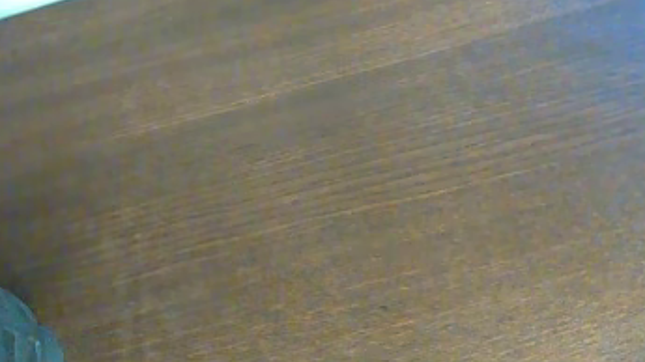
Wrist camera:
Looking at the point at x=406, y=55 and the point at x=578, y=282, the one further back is the point at x=406, y=55.
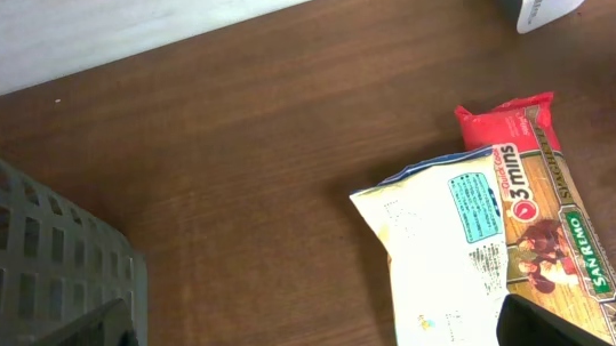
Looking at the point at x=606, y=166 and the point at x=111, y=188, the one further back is the point at x=111, y=188.
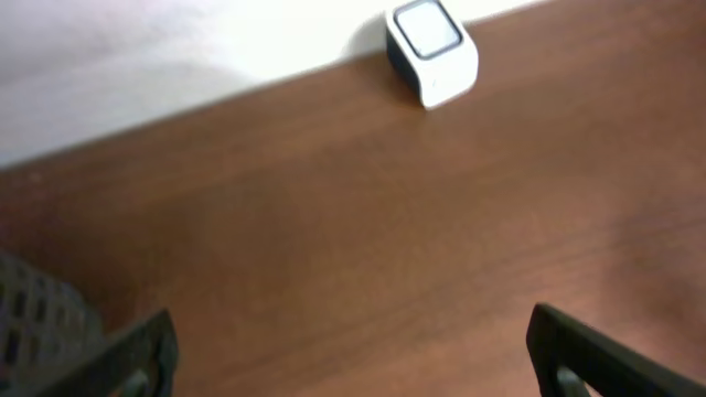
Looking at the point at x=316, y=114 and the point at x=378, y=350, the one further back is the point at x=316, y=114.
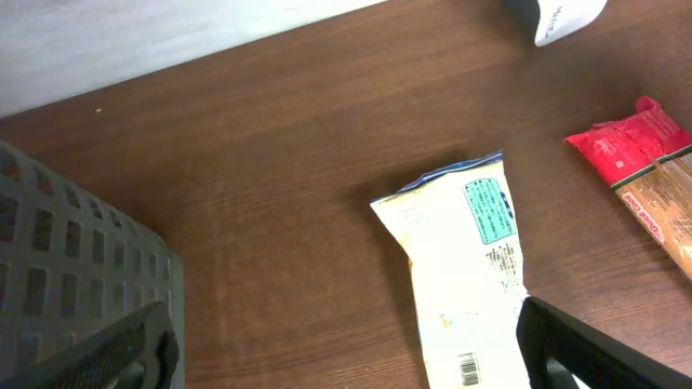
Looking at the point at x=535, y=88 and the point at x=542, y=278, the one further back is the point at x=535, y=88.
